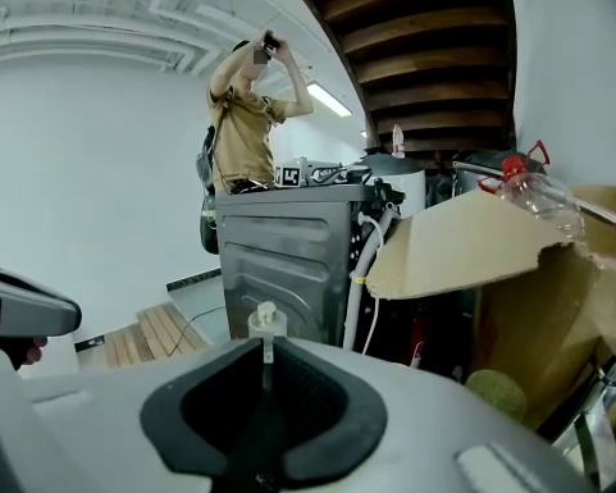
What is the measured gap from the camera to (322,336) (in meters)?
0.47

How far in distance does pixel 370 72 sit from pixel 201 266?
95.17 inches

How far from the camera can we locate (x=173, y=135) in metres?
1.38

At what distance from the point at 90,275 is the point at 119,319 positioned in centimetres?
48.7

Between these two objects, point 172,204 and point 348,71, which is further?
point 172,204

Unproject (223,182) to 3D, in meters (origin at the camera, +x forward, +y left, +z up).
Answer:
(0.813, 0.386, 0.302)

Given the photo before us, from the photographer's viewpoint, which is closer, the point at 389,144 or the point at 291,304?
the point at 291,304

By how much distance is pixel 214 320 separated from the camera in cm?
124.9

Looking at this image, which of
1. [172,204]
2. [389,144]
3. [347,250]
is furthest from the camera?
[389,144]

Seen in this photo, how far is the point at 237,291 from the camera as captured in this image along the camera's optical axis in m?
0.66

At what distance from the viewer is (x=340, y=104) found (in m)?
2.67

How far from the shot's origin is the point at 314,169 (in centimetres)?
57.6

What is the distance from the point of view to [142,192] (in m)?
1.25

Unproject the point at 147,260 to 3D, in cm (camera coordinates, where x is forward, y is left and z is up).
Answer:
(136.9, 142.6, -14.1)

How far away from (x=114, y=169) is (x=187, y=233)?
35.59 inches

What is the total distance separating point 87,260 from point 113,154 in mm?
908

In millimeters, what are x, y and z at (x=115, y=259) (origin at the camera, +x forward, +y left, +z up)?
(1123, 1576, -124)

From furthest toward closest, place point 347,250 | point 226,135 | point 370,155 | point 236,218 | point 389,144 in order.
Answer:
1. point 389,144
2. point 370,155
3. point 226,135
4. point 236,218
5. point 347,250

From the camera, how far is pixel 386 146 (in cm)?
196.3

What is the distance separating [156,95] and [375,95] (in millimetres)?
2017

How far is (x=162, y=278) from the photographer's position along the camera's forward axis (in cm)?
149.8

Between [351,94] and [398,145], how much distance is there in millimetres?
2307

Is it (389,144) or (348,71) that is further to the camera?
(389,144)
